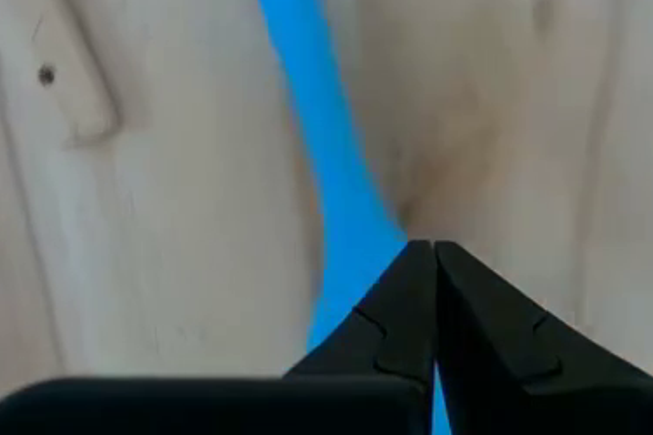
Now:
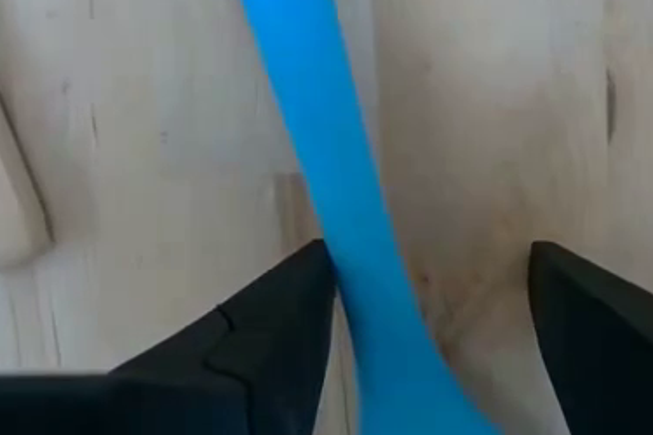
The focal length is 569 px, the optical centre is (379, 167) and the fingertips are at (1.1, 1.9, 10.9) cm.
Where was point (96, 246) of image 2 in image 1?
[152, 128]
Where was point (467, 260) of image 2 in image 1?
[427, 138]
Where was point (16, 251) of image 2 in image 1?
[99, 129]
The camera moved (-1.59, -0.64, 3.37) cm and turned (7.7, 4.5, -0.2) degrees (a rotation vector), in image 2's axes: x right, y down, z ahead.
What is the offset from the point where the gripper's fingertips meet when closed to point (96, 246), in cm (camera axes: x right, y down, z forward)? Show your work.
Same point in image 1: (152, 128)
Lens distortion: small
With the camera's turn undone = (152, 128) rotated by (-7.7, -4.5, 0.2) degrees = (98, 204)
Shift in y = 204 - 246 = -42 px
Pixels from centre = 204 - 167 = 37 px
Depth = (focal length × move down - pixels from centre × move ahead) / shift = (569 × (-0.64) - 37 × 3.37) / (-42) = (-364.16 - 124.69) / (-42) = -488.85 / (-42) = 11.6 cm
Right of the camera = (x - centre x) × depth / focal length = (96 - 379) × 11.6 / 569 = -5.8 cm
Down from the camera = (y - centre y) × depth / focal length = (246 - 167) × 11.6 / 569 = 1.6 cm
From the fingertips = (right, down, depth) - fingertips = (-5.8, 1.6, 11.6) - (1.1, 1.9, 10.9) = (-6.9, -0.3, 0.7) cm
Would closing now pinch that exact spot? no
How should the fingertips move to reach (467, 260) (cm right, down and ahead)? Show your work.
Same point in image 1: (427, 138)
Lens distortion: small
With the camera's turn undone = (427, 138) rotated by (-7.7, -4.5, 0.2) degrees = (382, 215)
Shift in x = 382 - 467 = -85 px
Pixels from centre = 382 - 379 = 3 px
Depth = (focal length × move right - pixels from centre × move ahead) / shift = (569 × (-1.59) - 3 × 3.37) / (-85) = (-904.71 - 10.11) / (-85) = -914.82 / (-85) = 10.8 cm
Right of the camera = (x - centre x) × depth / focal length = (467 - 379) × 10.8 / 569 = 1.7 cm
Down from the camera = (y - centre y) × depth / focal length = (260 - 167) × 10.8 / 569 = 1.8 cm
From the fingertips = (right, down, depth) - fingertips = (1.7, 1.8, 10.8) - (1.1, 1.9, 10.9) = (0.6, -0.1, -0.1) cm
Would closing now pinch that exact spot? yes
